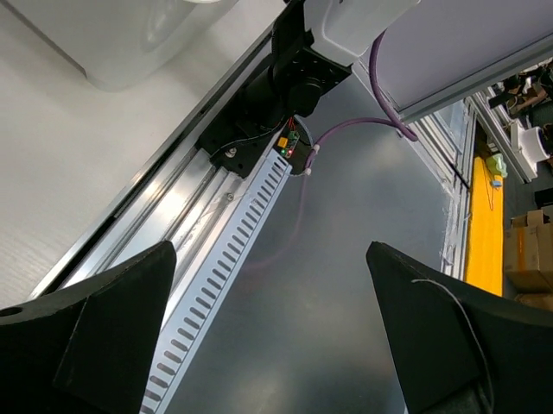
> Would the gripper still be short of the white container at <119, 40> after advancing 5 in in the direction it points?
yes
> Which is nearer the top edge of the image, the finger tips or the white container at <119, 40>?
the white container at <119, 40>
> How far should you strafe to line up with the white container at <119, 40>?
left 4.6 in
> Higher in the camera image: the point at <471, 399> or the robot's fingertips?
the robot's fingertips
